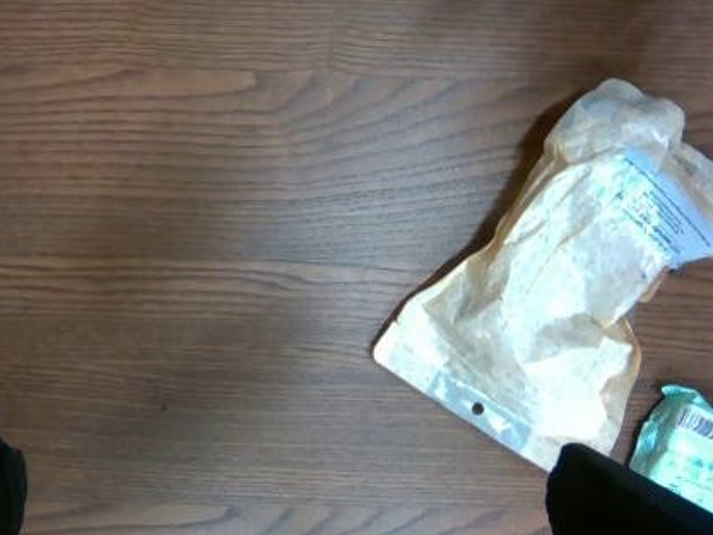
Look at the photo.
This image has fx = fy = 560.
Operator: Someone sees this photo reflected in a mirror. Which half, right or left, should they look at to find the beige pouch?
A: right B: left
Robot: B
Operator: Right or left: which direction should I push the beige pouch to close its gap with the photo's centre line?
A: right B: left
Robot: B
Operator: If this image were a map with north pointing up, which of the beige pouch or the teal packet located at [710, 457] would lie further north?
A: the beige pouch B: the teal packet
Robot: A
